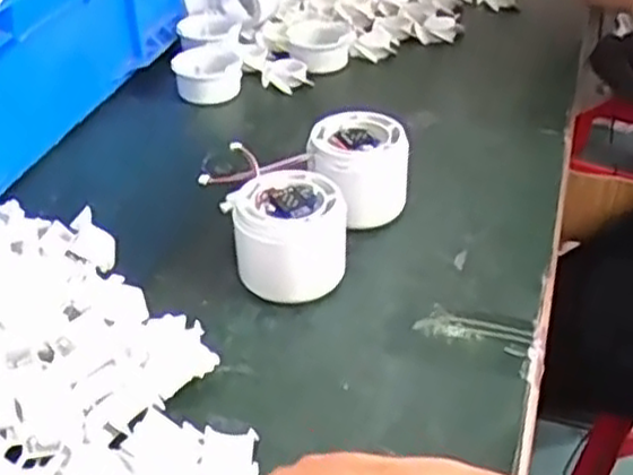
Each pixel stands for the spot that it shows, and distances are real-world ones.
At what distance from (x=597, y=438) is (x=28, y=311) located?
87.5 cm

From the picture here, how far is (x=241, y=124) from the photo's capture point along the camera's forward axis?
64.5cm

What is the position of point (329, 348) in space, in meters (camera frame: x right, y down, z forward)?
(0.006, 0.055, 0.401)

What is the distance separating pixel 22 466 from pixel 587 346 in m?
0.568

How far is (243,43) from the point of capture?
698mm

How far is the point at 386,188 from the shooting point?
47.9cm

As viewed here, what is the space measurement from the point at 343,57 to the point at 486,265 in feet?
0.914

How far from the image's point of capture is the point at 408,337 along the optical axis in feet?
1.341

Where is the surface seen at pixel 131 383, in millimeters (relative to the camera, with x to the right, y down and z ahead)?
(-84, 67, 371)

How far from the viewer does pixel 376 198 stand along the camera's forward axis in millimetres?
479

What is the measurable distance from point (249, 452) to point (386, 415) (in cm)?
6.7

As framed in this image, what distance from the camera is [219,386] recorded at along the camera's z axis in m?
0.385

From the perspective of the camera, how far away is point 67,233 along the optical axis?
45.5 centimetres

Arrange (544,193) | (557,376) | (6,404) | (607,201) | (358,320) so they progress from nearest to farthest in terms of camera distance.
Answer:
(6,404)
(358,320)
(544,193)
(557,376)
(607,201)

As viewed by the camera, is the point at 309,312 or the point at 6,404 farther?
the point at 309,312

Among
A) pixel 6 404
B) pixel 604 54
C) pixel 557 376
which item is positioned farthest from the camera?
pixel 557 376

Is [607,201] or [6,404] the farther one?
[607,201]

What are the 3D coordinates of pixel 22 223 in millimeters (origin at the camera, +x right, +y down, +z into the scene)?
(-165, -8, 454)

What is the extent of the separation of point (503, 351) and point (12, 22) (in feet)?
1.083

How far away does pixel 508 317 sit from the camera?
0.423 metres

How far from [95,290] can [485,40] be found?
0.460 meters

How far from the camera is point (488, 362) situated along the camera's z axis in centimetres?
39.9

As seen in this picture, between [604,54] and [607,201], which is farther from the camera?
[607,201]
